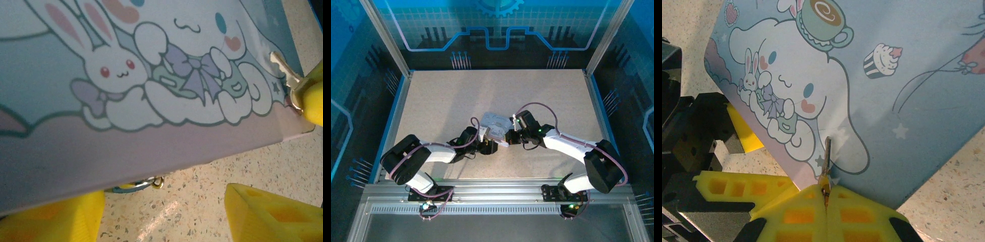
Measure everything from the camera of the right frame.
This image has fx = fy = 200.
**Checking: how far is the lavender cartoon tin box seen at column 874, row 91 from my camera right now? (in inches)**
Roughly 3 in.

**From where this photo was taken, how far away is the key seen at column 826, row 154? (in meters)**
Roughly 0.10 m.

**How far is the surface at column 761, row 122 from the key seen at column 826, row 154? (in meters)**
Roughly 0.05 m.

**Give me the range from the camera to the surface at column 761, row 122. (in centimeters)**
Roughly 12 cm.

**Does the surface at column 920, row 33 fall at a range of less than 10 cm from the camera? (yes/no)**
Yes.

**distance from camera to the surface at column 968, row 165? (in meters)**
Roughly 0.13 m.

